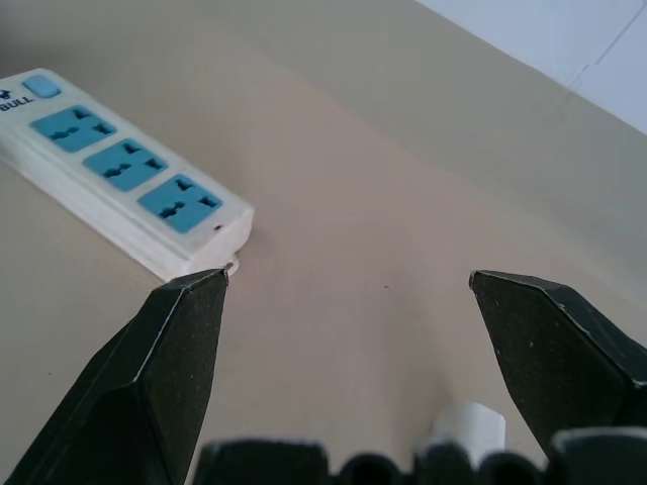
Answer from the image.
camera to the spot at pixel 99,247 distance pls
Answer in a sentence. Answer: I'd estimate 232 millimetres.
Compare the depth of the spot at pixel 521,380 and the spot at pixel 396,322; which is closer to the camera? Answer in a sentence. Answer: The nearer one is the spot at pixel 521,380.
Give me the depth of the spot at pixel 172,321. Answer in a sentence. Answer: It's 69 millimetres away.
